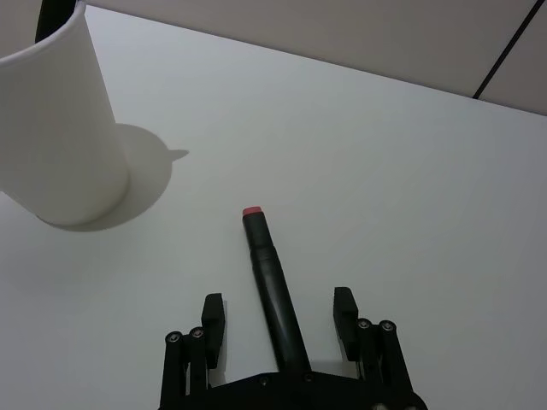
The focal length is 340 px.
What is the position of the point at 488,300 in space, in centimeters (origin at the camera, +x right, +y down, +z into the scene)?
(12.9, 5.7, 19.9)

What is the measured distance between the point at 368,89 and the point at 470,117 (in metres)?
0.084

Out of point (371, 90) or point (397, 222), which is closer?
point (397, 222)

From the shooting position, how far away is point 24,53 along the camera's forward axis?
0.360 feet

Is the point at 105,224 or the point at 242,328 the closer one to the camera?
the point at 242,328

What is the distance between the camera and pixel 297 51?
0.302 meters

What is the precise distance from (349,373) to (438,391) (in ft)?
0.155

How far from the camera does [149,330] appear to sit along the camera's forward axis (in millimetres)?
177

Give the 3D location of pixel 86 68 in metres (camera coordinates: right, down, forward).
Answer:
(-0.077, -0.057, 0.139)

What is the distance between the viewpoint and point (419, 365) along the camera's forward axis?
17.9 cm

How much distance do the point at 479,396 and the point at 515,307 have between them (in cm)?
5.9

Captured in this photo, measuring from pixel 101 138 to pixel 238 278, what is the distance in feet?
0.341

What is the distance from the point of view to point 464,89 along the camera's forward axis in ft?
0.927

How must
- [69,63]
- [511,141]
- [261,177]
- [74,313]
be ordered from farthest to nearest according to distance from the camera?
[511,141] → [261,177] → [74,313] → [69,63]

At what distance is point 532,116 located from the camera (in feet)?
0.888

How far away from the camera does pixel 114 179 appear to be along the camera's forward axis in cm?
19.6

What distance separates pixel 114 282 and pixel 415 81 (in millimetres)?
280

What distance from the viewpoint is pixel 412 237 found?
0.216 metres

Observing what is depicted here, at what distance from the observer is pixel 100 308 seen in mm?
181

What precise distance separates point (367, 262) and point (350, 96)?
0.140 metres

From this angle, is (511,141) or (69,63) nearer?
(69,63)

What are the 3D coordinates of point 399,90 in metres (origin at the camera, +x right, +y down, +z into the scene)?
(0.106, -0.096, 0.278)

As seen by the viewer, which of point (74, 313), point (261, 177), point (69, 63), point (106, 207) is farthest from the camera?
point (261, 177)
